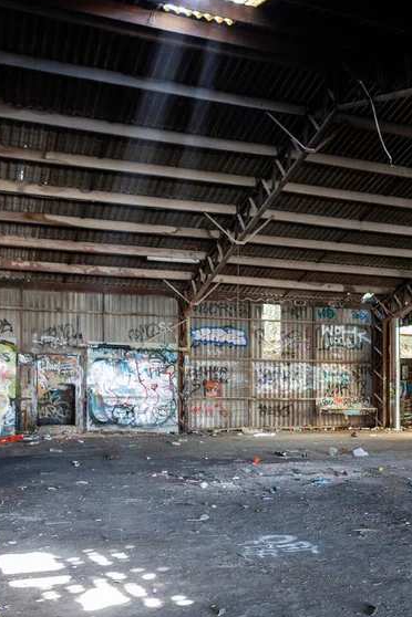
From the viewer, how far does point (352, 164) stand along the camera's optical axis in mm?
13490

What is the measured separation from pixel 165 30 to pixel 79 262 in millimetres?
9248

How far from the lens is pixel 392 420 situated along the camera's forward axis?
70.1 feet

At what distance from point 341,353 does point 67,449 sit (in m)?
11.0

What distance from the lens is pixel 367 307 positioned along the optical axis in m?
21.9

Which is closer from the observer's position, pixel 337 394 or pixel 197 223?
pixel 197 223

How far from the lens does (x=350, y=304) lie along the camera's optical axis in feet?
70.9

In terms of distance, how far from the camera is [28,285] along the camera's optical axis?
18.0m

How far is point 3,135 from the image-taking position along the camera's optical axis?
1223 centimetres

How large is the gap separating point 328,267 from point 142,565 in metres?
14.8

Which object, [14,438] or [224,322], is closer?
[14,438]

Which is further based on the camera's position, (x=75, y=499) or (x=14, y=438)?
(x=14, y=438)

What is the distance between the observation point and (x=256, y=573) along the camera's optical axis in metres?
5.27

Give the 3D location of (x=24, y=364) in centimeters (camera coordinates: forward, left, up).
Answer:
(1770, 554, -171)

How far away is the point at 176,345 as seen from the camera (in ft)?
63.7

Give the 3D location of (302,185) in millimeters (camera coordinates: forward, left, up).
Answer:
(14462, -2423, 3085)

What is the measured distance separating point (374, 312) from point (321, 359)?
9.70 feet

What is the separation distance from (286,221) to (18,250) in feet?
25.5

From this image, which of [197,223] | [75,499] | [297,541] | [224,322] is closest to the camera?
[297,541]

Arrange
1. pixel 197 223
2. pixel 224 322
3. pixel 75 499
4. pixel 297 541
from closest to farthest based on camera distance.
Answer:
pixel 297 541 → pixel 75 499 → pixel 197 223 → pixel 224 322

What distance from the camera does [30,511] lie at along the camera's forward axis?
25.0 ft

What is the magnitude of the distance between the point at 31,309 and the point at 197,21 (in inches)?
436

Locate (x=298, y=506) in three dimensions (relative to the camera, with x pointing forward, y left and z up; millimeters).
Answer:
(7990, -1284, -2760)
